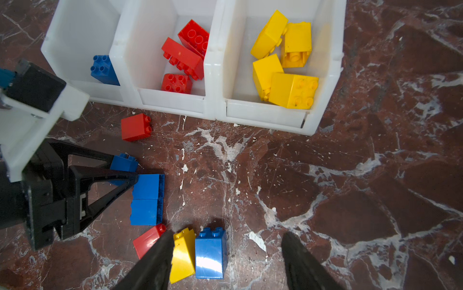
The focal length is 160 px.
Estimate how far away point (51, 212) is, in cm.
14.5
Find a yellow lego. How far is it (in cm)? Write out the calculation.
Position in the image: (269, 38)
Edge pixels: (261, 30), (280, 43)
Size in the image = sqrt((280 - 261)^2 + (43 - 30)^2) = 23 px
True size ≈ 2.7 cm
Distance from the camera = focal length * true size / size in the image = 160 * 2.7 / 23 = 18.8 cm
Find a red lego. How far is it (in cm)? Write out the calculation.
Position in the image: (135, 127)
Edge pixels: (121, 131), (149, 124)
Size in the image = sqrt((149 - 121)^2 + (131 - 124)^2) = 29 px
True size ≈ 4.3 cm
Distance from the camera = focal length * true size / size in the image = 160 * 4.3 / 29 = 23.7 cm
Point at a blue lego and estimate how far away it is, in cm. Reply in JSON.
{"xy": [211, 241], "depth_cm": 18.6}
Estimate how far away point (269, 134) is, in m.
0.23
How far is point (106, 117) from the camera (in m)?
0.28
